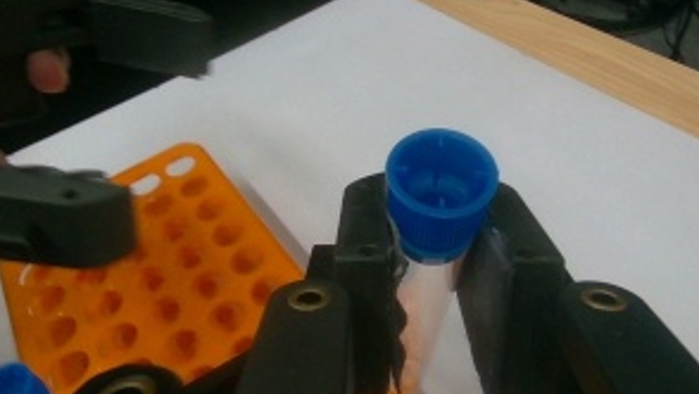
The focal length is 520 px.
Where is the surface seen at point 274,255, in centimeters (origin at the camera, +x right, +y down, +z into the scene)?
(-3.7, 2.9, 25.8)

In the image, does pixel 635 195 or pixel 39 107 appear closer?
pixel 39 107

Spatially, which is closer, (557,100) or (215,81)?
(557,100)

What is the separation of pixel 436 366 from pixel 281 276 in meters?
0.089

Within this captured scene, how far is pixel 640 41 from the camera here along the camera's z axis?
1435 mm

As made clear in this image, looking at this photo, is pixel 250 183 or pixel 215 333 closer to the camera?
pixel 215 333

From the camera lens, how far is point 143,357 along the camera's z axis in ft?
0.760

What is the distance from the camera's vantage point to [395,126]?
1.258 feet

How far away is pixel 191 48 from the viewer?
18.8cm

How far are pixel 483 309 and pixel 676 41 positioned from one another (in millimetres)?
1662

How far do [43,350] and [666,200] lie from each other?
34.3 centimetres

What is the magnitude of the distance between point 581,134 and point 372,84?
0.549ft

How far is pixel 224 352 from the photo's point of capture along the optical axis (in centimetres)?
22.8

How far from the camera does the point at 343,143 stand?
38.0cm

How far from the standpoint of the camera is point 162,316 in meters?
0.247

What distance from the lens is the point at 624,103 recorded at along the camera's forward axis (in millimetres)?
392

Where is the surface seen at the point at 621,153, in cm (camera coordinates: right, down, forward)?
(18.0, -2.9, 33.2)

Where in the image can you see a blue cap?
[441, 186]
